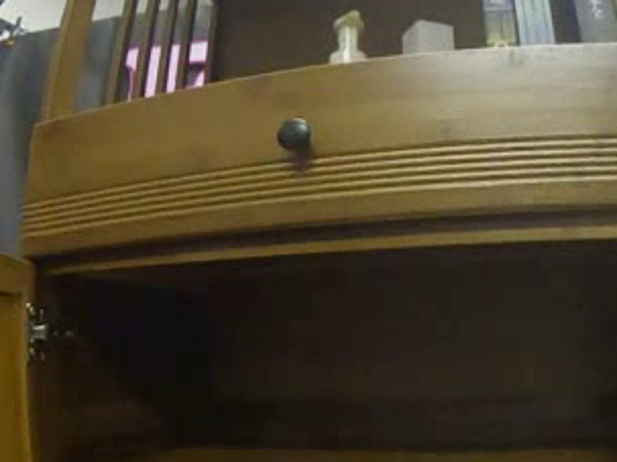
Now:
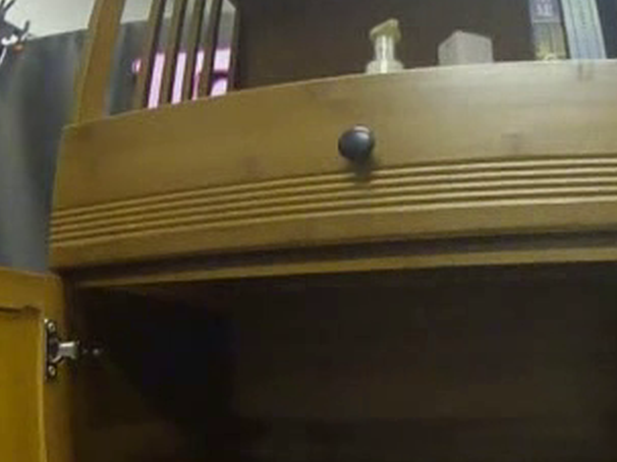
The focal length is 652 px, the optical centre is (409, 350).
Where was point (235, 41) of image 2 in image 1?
[212, 34]
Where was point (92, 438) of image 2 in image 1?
[66, 416]
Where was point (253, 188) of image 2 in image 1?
[203, 178]
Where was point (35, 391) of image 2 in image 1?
[19, 371]
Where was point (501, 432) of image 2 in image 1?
[465, 411]
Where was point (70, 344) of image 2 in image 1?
[43, 327]
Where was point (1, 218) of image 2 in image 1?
out of view
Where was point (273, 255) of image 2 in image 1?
[221, 241]
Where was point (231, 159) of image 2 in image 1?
[183, 151]
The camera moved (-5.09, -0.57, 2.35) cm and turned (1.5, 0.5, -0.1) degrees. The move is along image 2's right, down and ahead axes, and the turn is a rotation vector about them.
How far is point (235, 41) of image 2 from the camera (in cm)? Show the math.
Match in image 1: (212, 34)
Lens distortion: too large to triangulate
Depth by eye ≈ 86.5 cm
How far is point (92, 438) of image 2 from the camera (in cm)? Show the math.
Match in image 1: (66, 416)
Lens distortion: too large to triangulate
Depth by eye ≈ 53.0 cm
